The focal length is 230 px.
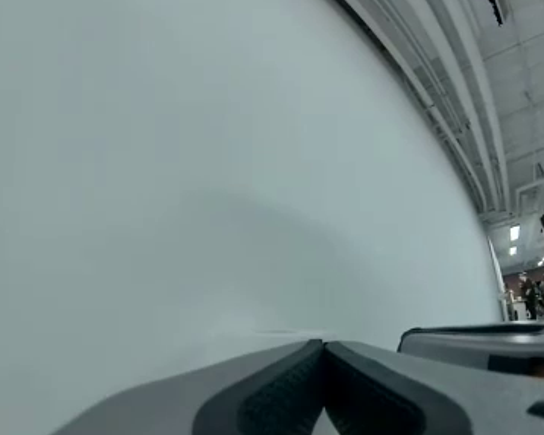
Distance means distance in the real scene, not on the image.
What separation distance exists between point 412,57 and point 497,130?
1.029 m

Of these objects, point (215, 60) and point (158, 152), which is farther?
point (215, 60)

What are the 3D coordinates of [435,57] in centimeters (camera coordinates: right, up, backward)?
(94.5, 103.5, -103.9)

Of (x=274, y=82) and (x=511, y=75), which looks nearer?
(x=274, y=82)

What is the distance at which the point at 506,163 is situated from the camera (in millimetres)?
1821

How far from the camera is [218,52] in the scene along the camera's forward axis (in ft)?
0.983

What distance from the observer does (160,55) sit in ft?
0.799

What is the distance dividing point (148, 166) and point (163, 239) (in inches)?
2.67

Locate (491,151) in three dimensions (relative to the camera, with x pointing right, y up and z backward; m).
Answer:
(2.121, 0.722, -1.596)

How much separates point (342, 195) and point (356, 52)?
2.355 feet

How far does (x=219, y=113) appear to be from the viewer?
10.68 inches

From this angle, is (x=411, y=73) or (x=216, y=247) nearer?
(x=216, y=247)

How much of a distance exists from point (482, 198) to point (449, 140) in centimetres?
140.2

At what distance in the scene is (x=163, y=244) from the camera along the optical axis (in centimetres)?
19.3

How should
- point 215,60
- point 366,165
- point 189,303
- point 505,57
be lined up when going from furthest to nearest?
point 505,57 > point 366,165 > point 215,60 > point 189,303

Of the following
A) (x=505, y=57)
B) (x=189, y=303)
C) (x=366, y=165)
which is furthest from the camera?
(x=505, y=57)

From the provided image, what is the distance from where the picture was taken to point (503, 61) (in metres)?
1.016

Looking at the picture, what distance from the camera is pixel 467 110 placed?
3.911ft

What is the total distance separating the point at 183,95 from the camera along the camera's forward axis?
248 mm

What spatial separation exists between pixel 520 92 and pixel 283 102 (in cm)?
239.1

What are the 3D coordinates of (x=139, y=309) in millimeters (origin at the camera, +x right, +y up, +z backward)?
(-105, -68, -164)

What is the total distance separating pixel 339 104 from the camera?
470 millimetres

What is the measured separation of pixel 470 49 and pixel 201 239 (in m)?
1.669
